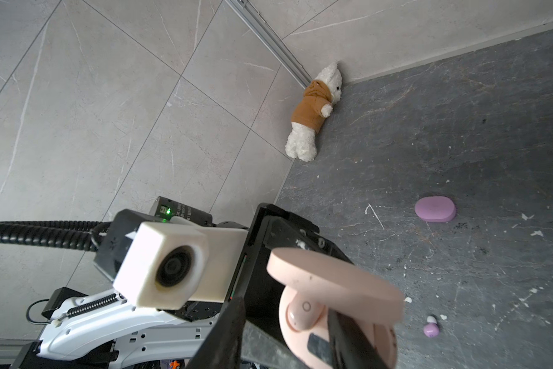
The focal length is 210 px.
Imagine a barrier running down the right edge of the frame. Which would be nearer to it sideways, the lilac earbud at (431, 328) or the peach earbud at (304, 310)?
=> the lilac earbud
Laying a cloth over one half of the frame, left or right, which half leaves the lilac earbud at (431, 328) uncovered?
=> left
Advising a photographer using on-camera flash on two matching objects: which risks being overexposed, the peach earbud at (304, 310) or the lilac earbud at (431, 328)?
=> the peach earbud
